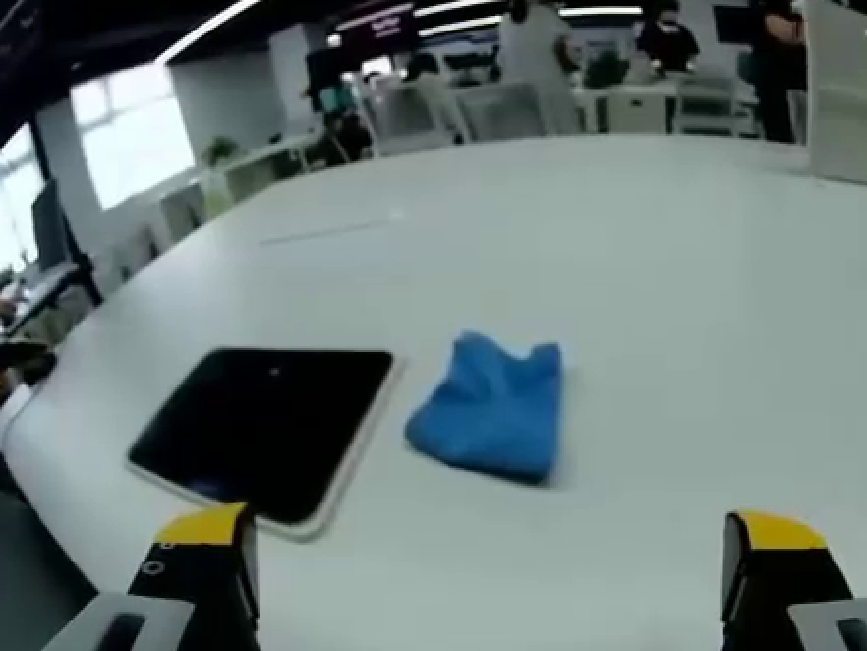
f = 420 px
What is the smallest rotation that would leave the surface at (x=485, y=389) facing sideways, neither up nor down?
83°.
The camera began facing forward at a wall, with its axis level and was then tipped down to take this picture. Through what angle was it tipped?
32°.
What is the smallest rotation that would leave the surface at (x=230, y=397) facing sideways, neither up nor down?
90°.
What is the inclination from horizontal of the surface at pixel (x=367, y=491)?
0°.
